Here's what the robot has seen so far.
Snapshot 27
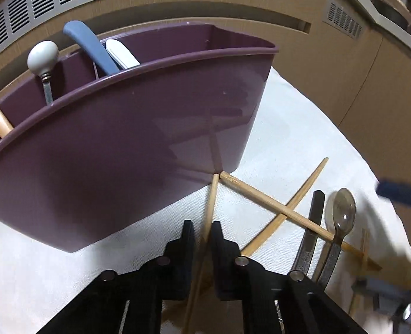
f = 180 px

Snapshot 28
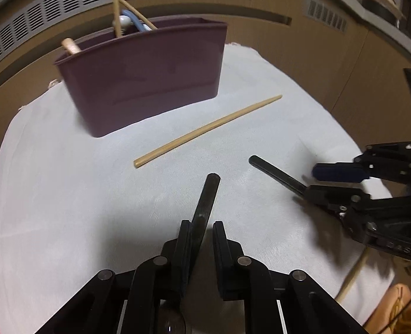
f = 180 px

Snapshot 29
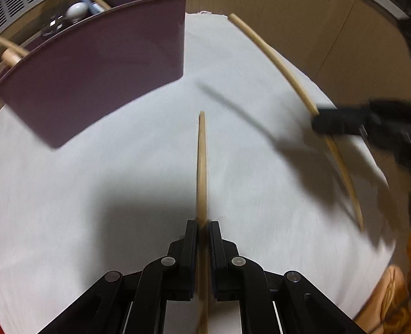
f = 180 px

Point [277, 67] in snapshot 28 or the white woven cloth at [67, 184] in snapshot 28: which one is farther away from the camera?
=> In terms of distance to the camera, between point [277, 67] in snapshot 28 and the white woven cloth at [67, 184] in snapshot 28 the larger belongs to point [277, 67] in snapshot 28.
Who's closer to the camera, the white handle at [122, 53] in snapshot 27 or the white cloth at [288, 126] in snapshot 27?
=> For the white handle at [122, 53] in snapshot 27 versus the white cloth at [288, 126] in snapshot 27, closer to the camera is the white handle.
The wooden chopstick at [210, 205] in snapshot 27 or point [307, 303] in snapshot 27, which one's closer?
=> Between point [307, 303] in snapshot 27 and the wooden chopstick at [210, 205] in snapshot 27, the one that comes first in depth is point [307, 303] in snapshot 27.
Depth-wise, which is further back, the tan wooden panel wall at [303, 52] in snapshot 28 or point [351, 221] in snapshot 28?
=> Of the pair the tan wooden panel wall at [303, 52] in snapshot 28 and point [351, 221] in snapshot 28, the one farther out is the tan wooden panel wall at [303, 52] in snapshot 28.
